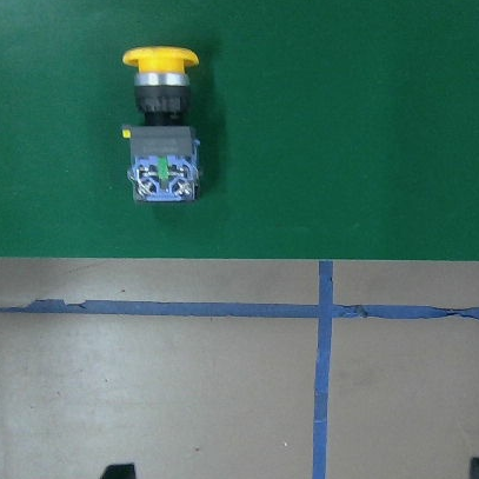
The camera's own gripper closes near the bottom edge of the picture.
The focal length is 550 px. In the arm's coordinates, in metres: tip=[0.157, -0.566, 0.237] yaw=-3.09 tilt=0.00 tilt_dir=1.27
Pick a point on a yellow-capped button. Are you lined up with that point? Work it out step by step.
Yellow-capped button: at (153, 58)
Where the gripper would land: (278, 320)
Gap right in the image ≈ -0.063 m
Gap up in the image ≈ 0.158 m
Image right, in the arm's axes = (cos(yaw), sin(yaw)) = (cos(-3.09), sin(-3.09)) = (-0.999, -0.052)
Image up, in the arm's axes = (-sin(yaw), cos(yaw)) = (0.052, -0.999)
Move = gap right × image right + gap up × image up = -0.063 × (-0.999, -0.052) + 0.158 × (0.052, -0.999) = (0.071, -0.155) m
Target = tip + move = (0.157, -0.566) + (0.071, -0.155) = (0.228, -0.721) m
Distance to move = √(0.071² + (-0.155)²) = 0.170 m
Lined up (within 0.02 m)? 0.170 ≥ 0.02, so no
